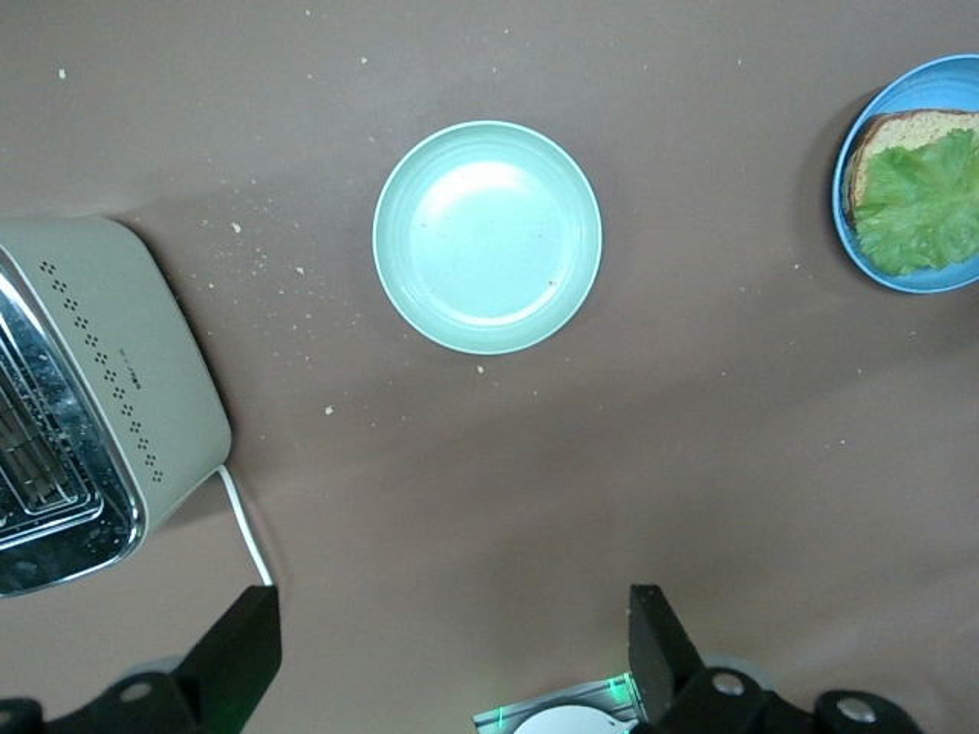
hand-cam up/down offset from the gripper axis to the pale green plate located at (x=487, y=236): up: 15.2 centimeters
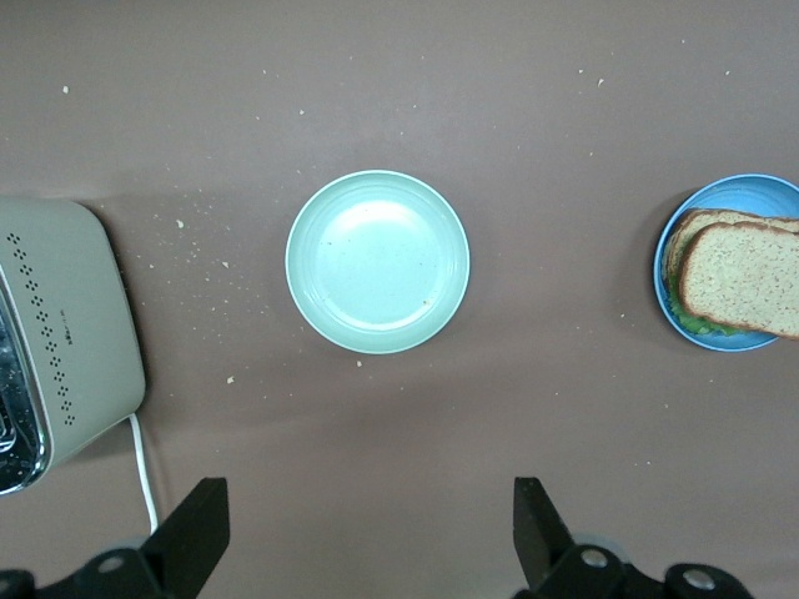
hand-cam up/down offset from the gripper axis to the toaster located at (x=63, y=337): up: 1.2 centimeters
